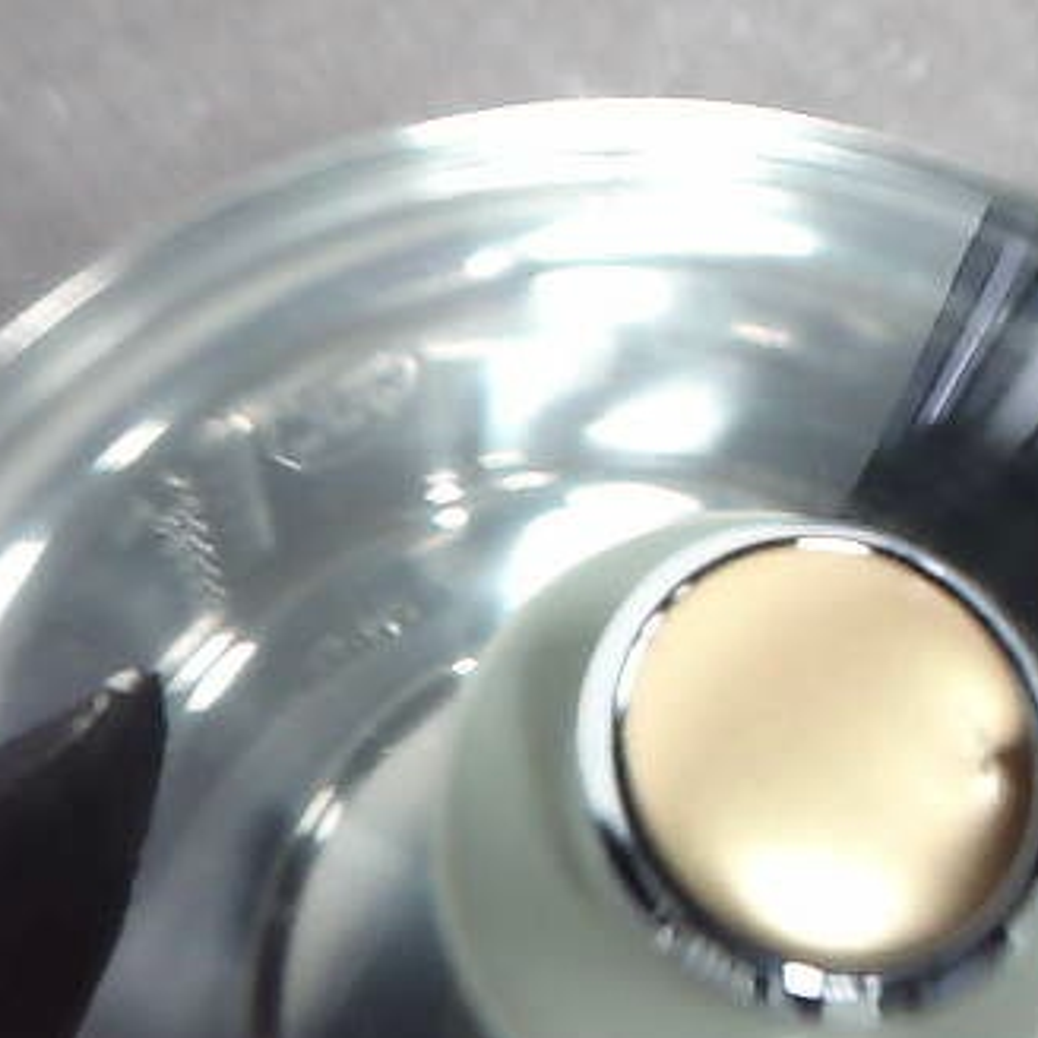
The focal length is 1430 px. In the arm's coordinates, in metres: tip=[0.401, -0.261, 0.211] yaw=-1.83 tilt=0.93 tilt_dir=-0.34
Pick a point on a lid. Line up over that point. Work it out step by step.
Lid: pixel (289, 454)
Going straight down, the gripper lands at: (647, 736)
Error right in the image ≈ -0.050 m
Error up in the image ≈ 0.072 m
Image right, in the arm's axes = (cos(yaw), sin(yaw)) = (cos(-1.83), sin(-1.83)) = (-0.256, -0.967)
Image up, in the arm's axes = (-sin(yaw), cos(yaw)) = (0.967, -0.256)
Move = error right × image right + error up × image up = -0.050 × (-0.256, -0.967) + 0.072 × (0.967, -0.256) = (0.082, 0.030) m
Goal = tip + move = (0.401, -0.261) + (0.082, 0.030) = (0.483, -0.231) m
Distance to move = √(0.082² + 0.030²) = 0.087 m
Lined up to begin with (within 0.02 m)? 0.087 ≥ 0.02, so no
